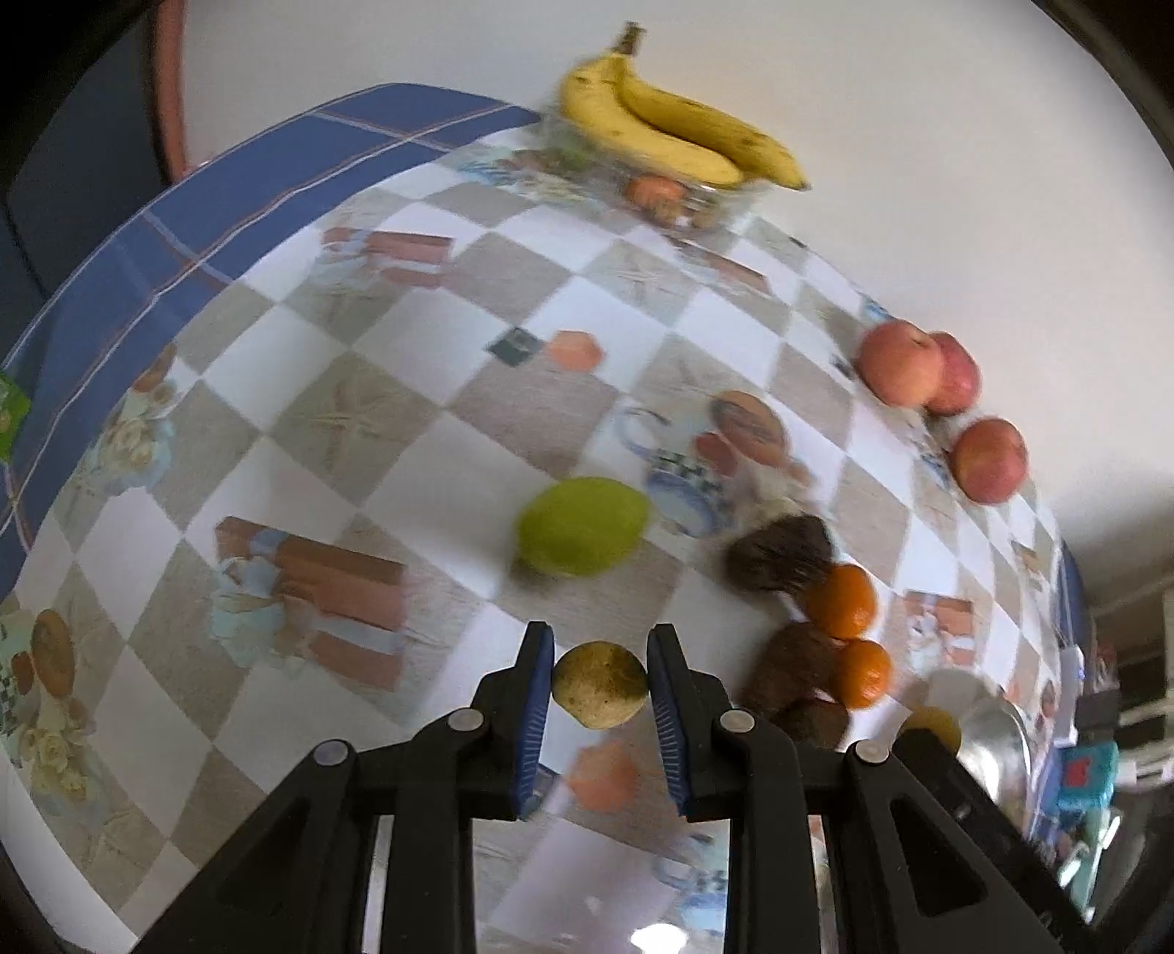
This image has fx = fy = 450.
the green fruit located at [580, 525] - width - 4.7 cm.
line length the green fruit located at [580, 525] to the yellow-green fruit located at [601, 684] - 6.2 cm.
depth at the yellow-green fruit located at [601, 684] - 10.9 cm.
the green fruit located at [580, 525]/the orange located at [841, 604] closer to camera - The green fruit.
